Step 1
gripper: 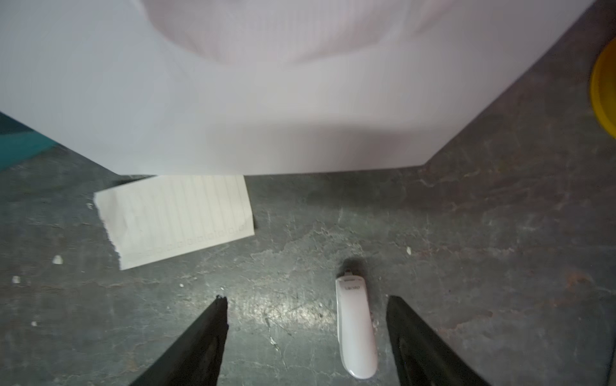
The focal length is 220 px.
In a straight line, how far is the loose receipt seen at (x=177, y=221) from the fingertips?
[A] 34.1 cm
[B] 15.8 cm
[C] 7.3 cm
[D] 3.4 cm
B

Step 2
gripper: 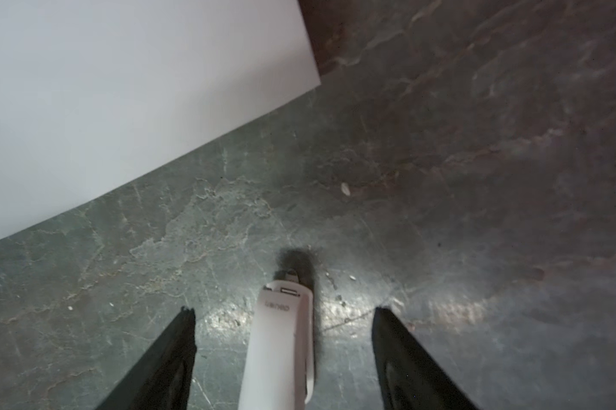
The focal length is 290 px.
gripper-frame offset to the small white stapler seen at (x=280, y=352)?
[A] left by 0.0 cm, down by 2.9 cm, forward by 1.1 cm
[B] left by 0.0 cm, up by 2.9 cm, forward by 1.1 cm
A

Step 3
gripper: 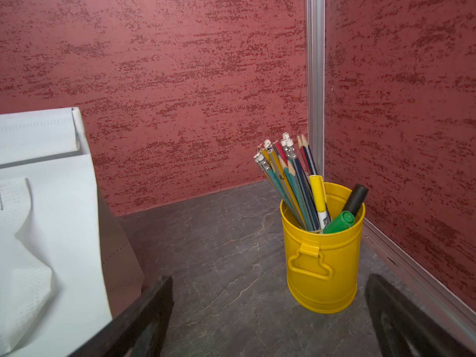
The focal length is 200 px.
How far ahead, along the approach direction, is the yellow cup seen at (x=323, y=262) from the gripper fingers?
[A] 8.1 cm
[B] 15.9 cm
A

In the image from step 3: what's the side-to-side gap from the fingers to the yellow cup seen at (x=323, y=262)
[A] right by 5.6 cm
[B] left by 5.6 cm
A

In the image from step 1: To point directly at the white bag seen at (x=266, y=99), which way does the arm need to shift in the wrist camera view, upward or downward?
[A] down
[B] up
B

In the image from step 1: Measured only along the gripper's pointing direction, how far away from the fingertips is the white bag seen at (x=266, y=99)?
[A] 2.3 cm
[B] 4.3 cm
B

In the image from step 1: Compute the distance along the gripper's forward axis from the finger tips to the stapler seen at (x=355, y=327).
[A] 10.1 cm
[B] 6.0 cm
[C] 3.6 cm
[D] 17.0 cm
C

